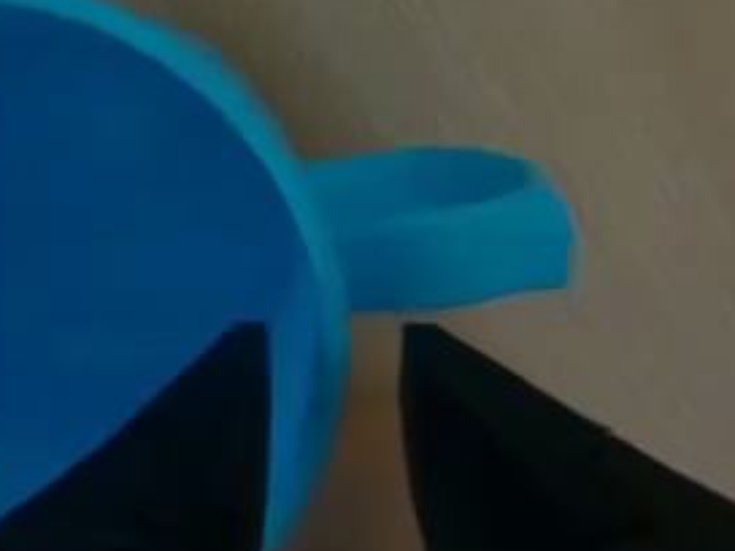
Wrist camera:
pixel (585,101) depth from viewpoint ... 19.3cm.
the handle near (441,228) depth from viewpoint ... 10.8cm.
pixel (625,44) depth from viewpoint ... 19.1cm.
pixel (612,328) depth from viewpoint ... 20.8cm.
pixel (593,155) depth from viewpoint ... 19.7cm.
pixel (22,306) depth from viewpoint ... 14.0cm.
